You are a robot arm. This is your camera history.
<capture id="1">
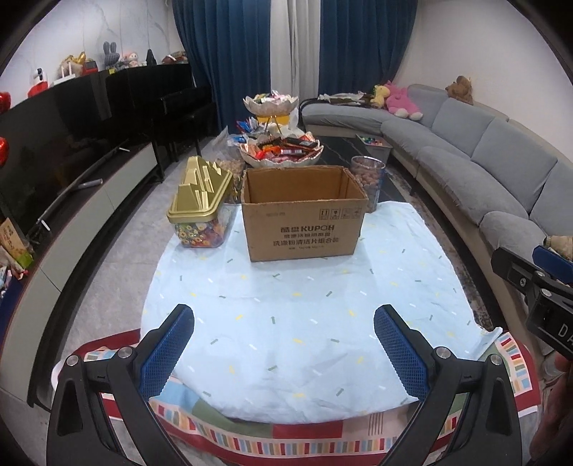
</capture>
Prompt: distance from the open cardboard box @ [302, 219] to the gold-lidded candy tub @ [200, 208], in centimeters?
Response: 22.0

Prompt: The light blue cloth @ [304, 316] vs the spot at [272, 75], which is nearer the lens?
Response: light blue cloth @ [304, 316]

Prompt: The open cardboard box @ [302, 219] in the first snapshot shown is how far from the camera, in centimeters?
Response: 40.1

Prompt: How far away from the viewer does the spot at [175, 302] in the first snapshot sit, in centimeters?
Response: 39.9

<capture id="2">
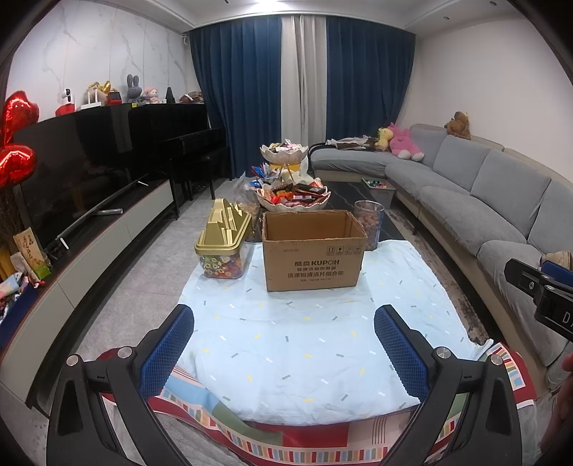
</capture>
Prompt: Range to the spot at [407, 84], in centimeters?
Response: 208.4

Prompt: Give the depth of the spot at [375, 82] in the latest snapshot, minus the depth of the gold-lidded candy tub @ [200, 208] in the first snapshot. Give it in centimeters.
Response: 168.9

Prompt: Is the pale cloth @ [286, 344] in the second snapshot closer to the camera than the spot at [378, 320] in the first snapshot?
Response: Nope

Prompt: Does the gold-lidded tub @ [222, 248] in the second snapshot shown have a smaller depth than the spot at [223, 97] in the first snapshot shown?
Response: Yep

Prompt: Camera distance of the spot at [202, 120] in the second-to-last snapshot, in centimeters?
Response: 191.8

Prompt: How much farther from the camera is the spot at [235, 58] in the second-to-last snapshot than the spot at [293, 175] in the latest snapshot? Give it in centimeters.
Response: 70.9

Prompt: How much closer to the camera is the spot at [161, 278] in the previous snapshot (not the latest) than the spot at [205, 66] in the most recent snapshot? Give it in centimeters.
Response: 166.0

